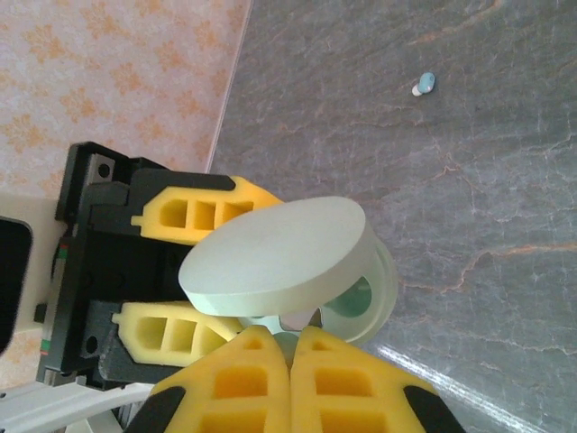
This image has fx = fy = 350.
> In terms of distance from the camera, does the lid @ (x=279, y=257) exceed the surface at (x=240, y=326)? Reply YES or NO.
NO
> Is it the case that the surface at (x=213, y=261) lies farther from the camera than the surface at (x=375, y=72)? Reply YES or NO.
NO
> Depth reading at the surface at (x=525, y=130)?
327mm
